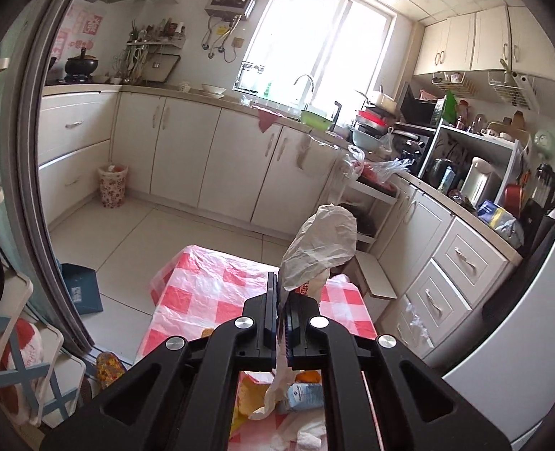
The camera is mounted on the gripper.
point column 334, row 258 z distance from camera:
4.1 inches.
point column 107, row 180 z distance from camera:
41.3 inches.
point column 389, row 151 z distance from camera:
49.6 inches.
